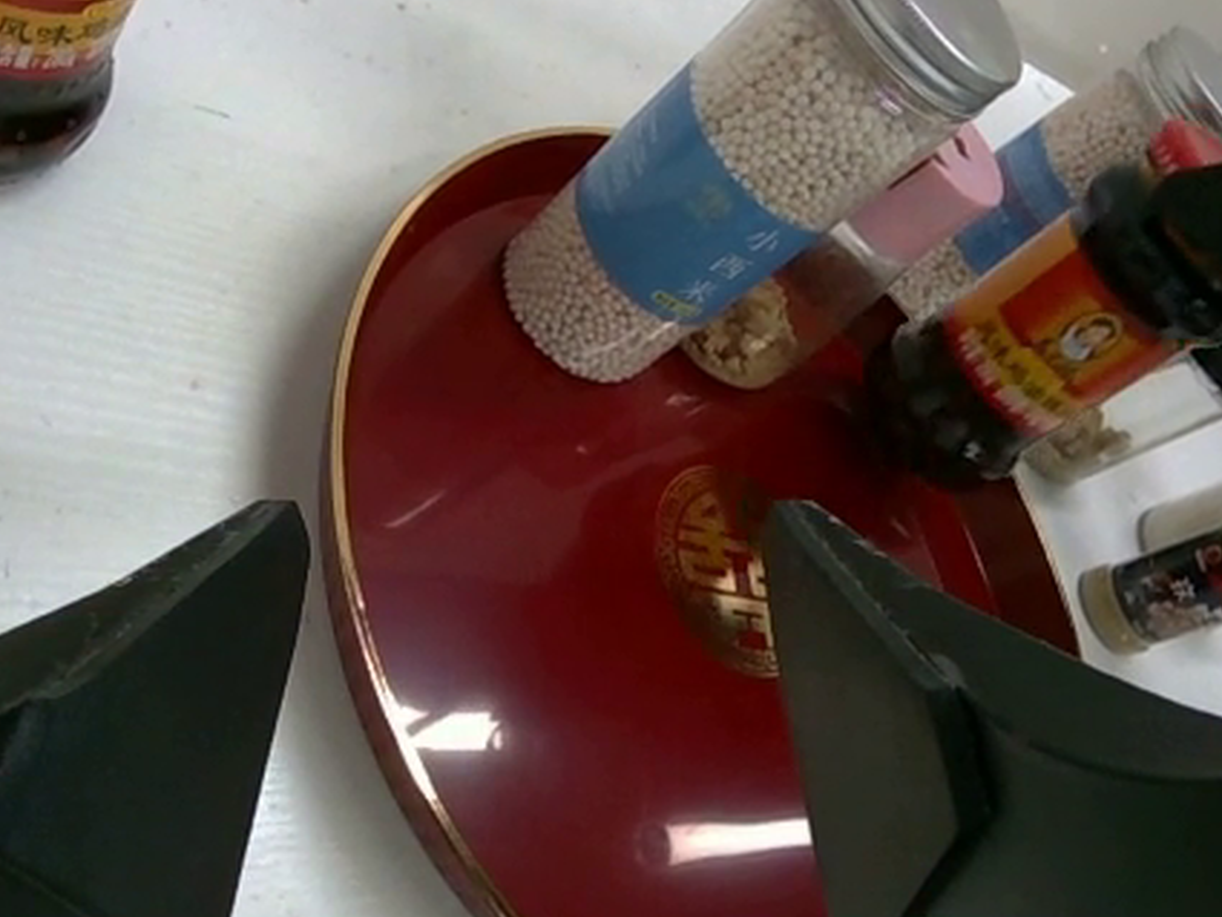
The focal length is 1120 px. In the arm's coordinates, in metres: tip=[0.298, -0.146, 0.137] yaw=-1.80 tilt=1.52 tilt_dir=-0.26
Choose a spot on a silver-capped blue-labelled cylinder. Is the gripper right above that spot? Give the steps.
Silver-capped blue-labelled cylinder: pixel (774, 127)
Going straight down, the gripper lands at: (187, 767)
Gap right in the image ≈ 0.073 m
Gap up in the image ≈ 0.138 m
Image right, in the arm's axes = (cos(yaw), sin(yaw)) = (cos(-1.80), sin(-1.80)) = (-0.227, -0.974)
Image up, in the arm's axes = (-sin(yaw), cos(yaw)) = (0.974, -0.227)
Move = gap right * image right + gap up * image up = 0.073 * (-0.227, -0.974) + 0.138 * (0.974, -0.227) = (0.118, -0.102) m
Goal = tip + move = (0.298, -0.146) + (0.118, -0.102) = (0.416, -0.248) m
Length of the move = sqrt(0.118^2 + (-0.102)^2) = 0.156 m
Lined up (within 0.02 m)? 0.156 >= 0.02, so no
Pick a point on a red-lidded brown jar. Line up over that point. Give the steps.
Red-lidded brown jar: pixel (1042, 346)
Going straight down, the gripper lands at: (187, 767)
Gap right in the image ≈ 0.212 m
Gap up in the image ≈ 0.149 m
Image right, in the arm's axes = (cos(yaw), sin(yaw)) = (cos(-1.80), sin(-1.80)) = (-0.227, -0.974)
Image up, in the arm's axes = (-sin(yaw), cos(yaw)) = (0.974, -0.227)
Move = gap right * image right + gap up * image up = 0.212 * (-0.227, -0.974) + 0.149 * (0.974, -0.227) = (0.097, -0.240) m
Goal = tip + move = (0.298, -0.146) + (0.097, -0.240) = (0.395, -0.386) m
Length of the move = sqrt(0.097^2 + (-0.240)^2) = 0.259 m
Already lined up (within 0.02 m)? 0.259 >= 0.02, so no
